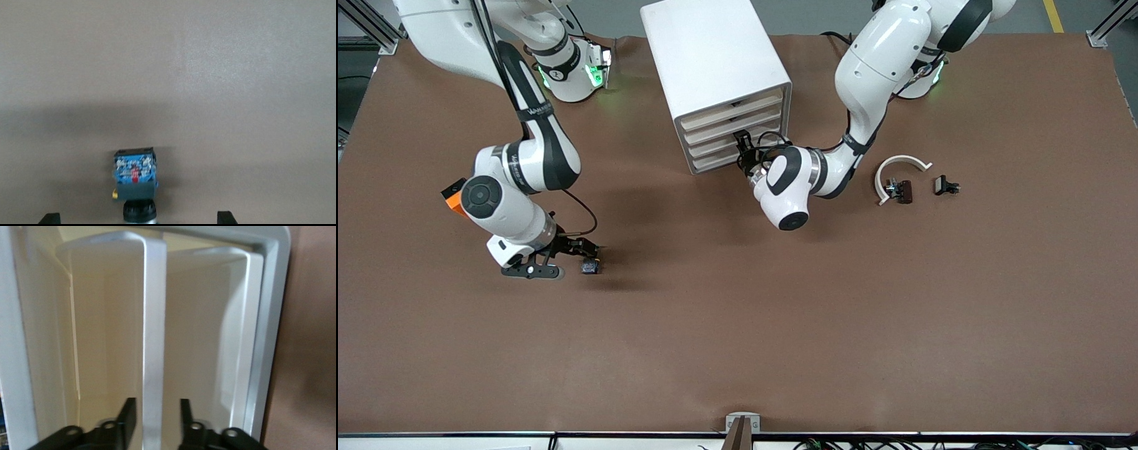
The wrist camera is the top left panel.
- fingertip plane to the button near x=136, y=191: 5.2 centimetres
